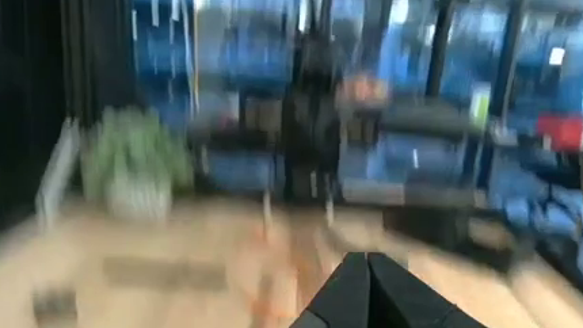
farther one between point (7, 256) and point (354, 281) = point (7, 256)
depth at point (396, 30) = 322.8 cm
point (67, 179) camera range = 69.8 cm
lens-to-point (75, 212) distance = 66.8 cm
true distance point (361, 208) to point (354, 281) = 69.0 cm
